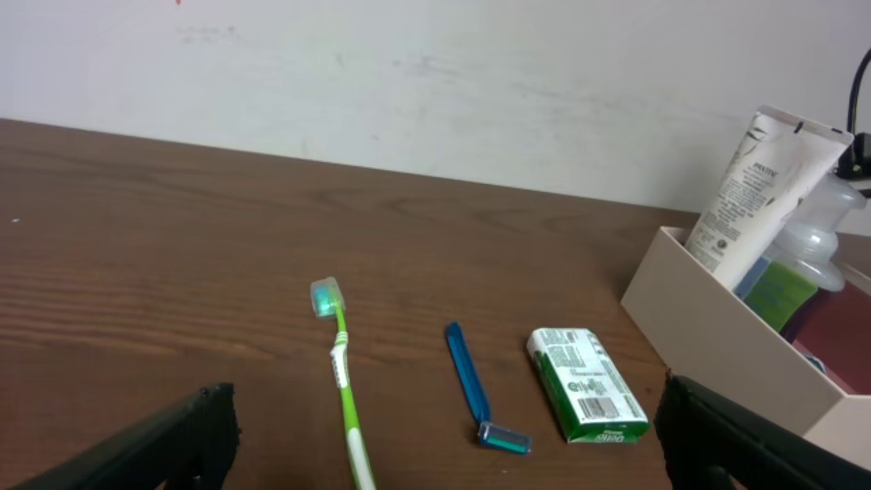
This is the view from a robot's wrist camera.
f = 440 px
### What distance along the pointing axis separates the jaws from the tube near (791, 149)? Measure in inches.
9.5

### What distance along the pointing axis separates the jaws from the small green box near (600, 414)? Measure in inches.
5.4

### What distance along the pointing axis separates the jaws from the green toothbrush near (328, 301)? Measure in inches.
8.7

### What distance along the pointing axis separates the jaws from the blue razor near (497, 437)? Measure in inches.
4.9

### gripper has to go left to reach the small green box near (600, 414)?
No.

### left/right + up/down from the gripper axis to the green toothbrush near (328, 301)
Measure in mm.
left: 86; down: 118

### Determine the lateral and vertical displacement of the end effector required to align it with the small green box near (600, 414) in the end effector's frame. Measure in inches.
right: 4.2; down: 5.9

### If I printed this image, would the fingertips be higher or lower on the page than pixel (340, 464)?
Higher.

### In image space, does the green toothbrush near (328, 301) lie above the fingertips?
Yes.

